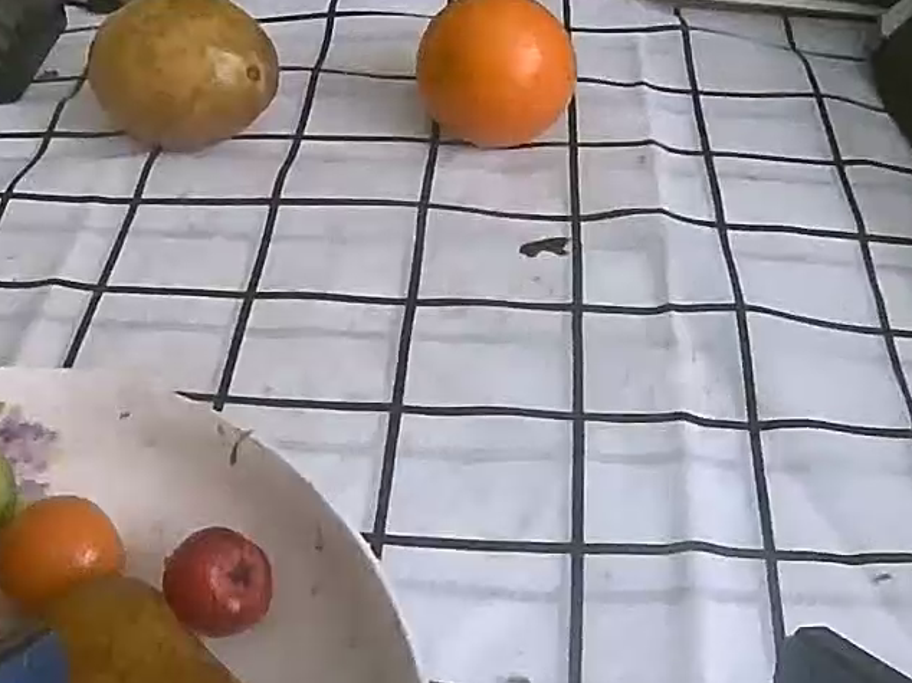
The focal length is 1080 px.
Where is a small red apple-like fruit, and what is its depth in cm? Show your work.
Position in the image: (219, 577)
Endpoints: (180, 545), (258, 622)
Size in the image = √((258 - 180)² + (622 - 545)²) = 110 px
Real size ≈ 2.2 cm
Depth = focal length × real size / size in the image = 1080 × 2.2 / 110 = 21.6 cm
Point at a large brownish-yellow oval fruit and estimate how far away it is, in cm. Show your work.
Position in the image: (187, 71)
Endpoints: (115, 122), (248, 16)
Size in the image = √((248 - 115)² + (122 - 16)²) = 170 px
Real size ≈ 5.5 cm
Depth = focal length × real size / size in the image = 1080 × 5.5 / 170 = 34.9 cm
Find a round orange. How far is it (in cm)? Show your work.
Position in the image: (498, 58)
Endpoints: (417, 68), (574, 68)
Size in the image = 574 - 417 = 157 px
Real size ≈ 5.0 cm
Depth = focal length × real size / size in the image = 1080 × 5.0 / 157 = 34.4 cm
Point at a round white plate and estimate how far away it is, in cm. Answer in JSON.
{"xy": [331, 667], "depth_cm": 20.8}
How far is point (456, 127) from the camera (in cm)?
34.4
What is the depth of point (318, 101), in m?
0.375
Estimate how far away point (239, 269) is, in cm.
31.8
